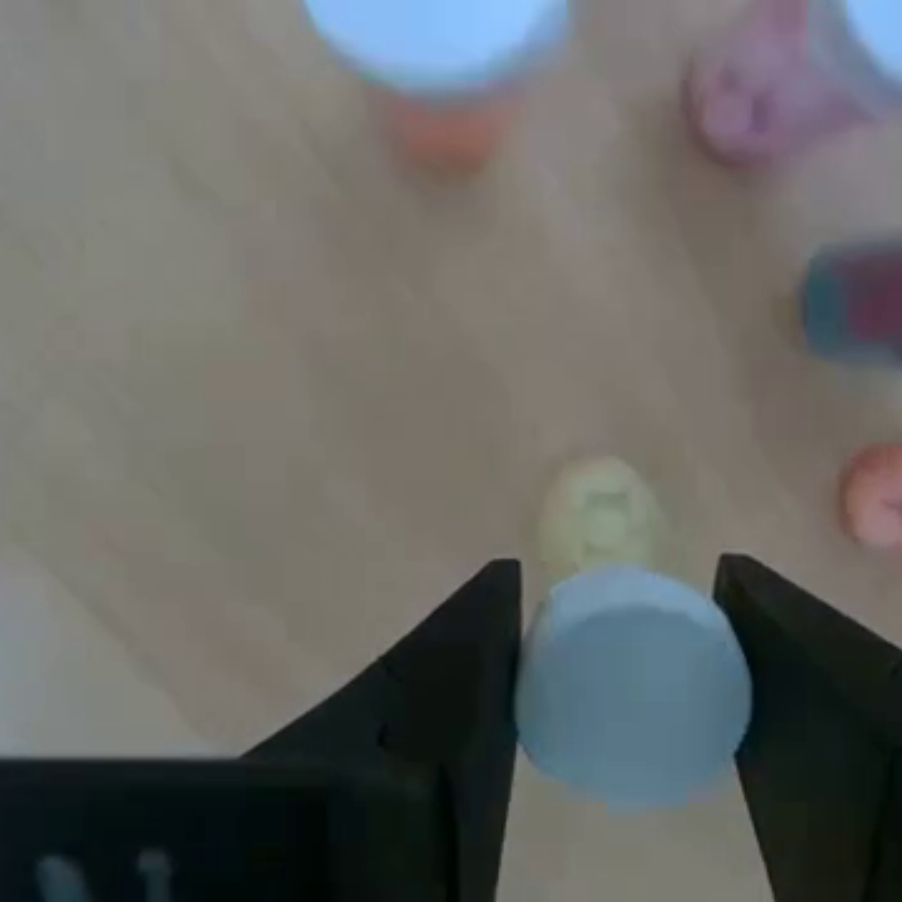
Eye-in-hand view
What is the distance between the camera and the white cap at column 635, row 667?
Answer: approximately 3 inches
Is the white cap at column 635, row 667 small enough across to fit a 2 inches opening? Answer yes or no.
Answer: yes
